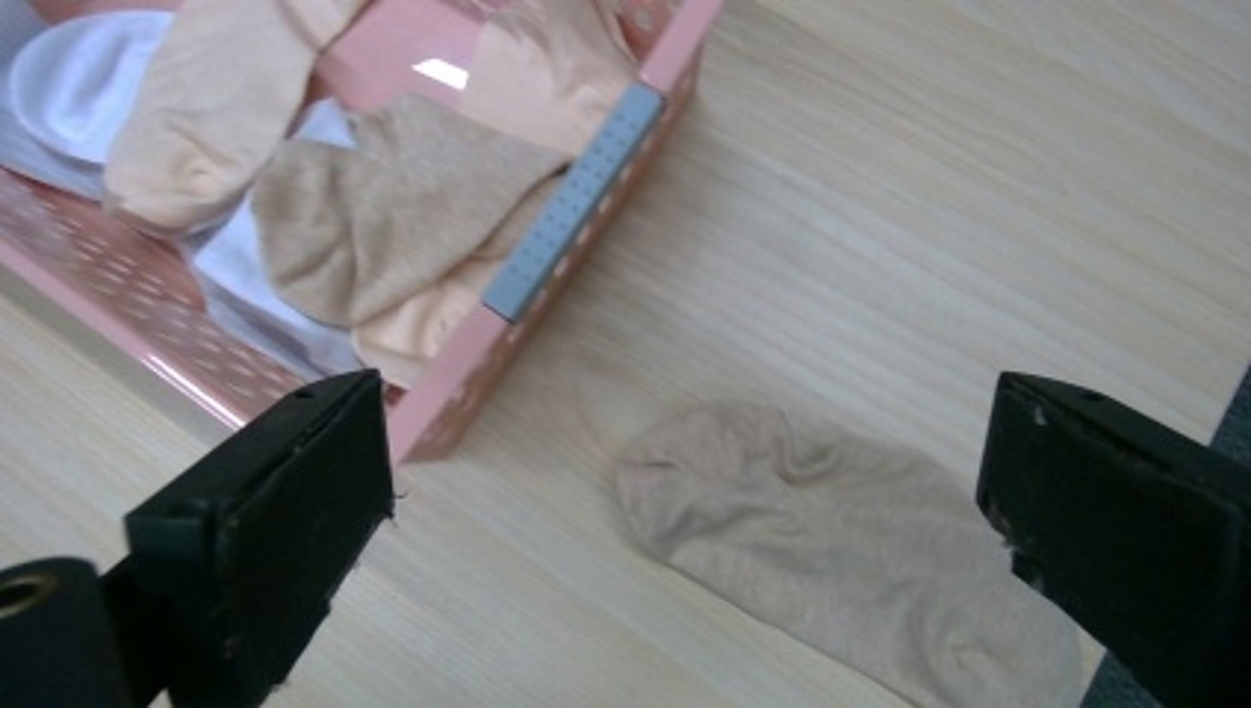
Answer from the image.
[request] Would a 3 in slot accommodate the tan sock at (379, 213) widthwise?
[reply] no
